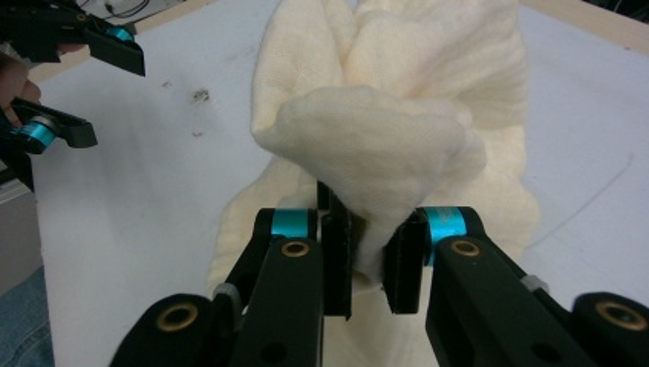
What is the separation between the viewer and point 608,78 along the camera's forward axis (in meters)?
0.276

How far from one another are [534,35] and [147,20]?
0.466m

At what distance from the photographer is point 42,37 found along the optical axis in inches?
9.12

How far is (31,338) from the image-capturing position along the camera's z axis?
0.976ft

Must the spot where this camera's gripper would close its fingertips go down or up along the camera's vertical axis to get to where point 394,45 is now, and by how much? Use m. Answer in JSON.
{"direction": "up", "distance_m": 0.053}

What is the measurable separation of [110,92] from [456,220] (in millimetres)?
401

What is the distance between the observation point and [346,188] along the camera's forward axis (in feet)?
0.277

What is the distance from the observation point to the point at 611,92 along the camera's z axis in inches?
10.53

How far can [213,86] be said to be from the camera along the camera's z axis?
1.123 ft

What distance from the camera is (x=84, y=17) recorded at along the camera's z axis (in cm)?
23.8

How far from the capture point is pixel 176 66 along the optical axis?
372 millimetres

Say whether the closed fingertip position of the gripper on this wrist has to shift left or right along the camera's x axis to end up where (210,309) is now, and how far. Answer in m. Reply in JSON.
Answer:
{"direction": "left", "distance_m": 0.028}

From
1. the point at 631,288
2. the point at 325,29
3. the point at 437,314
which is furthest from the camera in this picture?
the point at 631,288

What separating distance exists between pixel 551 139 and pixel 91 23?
350 millimetres

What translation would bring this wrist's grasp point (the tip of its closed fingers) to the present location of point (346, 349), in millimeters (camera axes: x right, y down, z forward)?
(4, 86, 71)

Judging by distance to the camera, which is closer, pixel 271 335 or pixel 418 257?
pixel 271 335

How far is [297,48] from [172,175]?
0.216m

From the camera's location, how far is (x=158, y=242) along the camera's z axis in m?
0.244

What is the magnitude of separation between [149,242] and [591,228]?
300 mm

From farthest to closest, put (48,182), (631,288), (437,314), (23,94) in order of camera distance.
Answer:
(48,182) → (23,94) → (631,288) → (437,314)

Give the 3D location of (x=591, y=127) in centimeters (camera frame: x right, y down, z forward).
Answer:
(20.3, -4.2, 25.0)

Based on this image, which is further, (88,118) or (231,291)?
(88,118)

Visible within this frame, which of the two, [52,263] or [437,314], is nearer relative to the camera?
[437,314]

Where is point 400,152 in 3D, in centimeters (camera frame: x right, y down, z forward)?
(1.7, -0.7, 7.7)

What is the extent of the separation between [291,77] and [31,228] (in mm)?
1349

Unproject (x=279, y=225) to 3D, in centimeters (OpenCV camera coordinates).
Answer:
(-1.1, 1.1, 8.5)

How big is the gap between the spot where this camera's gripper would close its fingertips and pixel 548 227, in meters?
0.169
